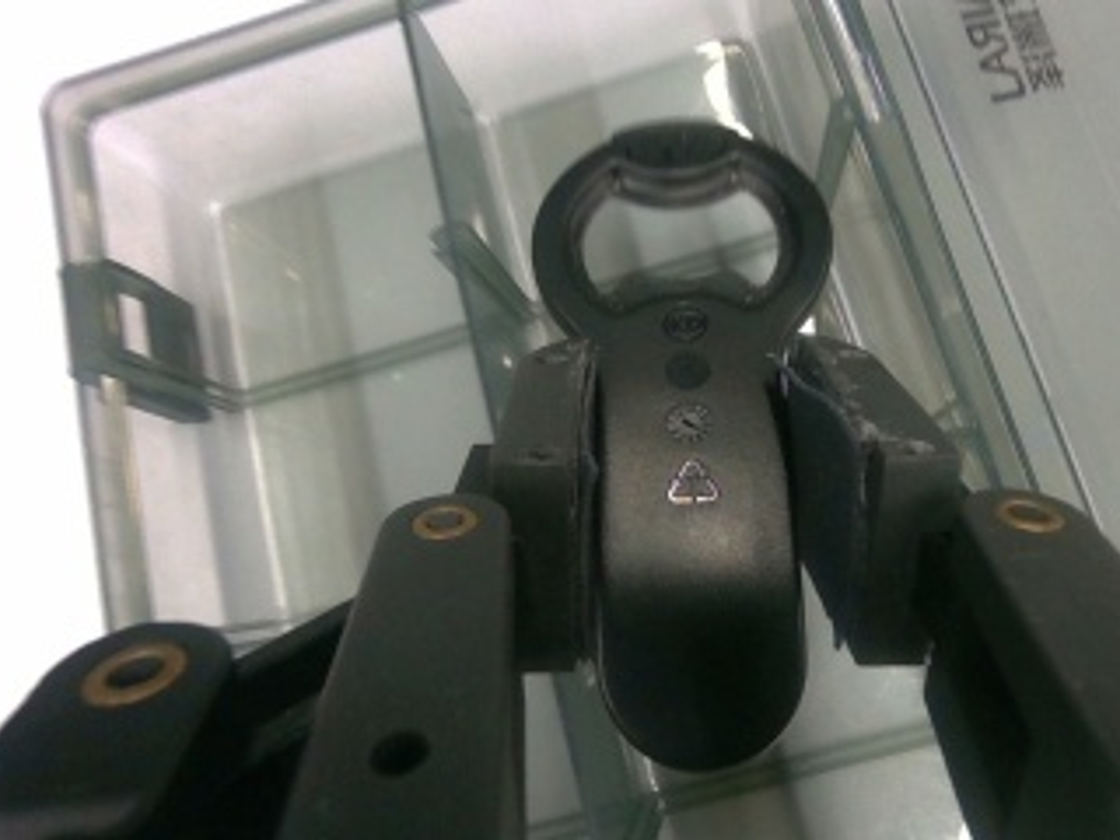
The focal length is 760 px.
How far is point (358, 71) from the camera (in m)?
0.172
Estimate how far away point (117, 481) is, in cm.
12.8
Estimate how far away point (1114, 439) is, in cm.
13.6
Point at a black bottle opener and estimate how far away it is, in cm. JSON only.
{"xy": [694, 649], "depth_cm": 8.2}
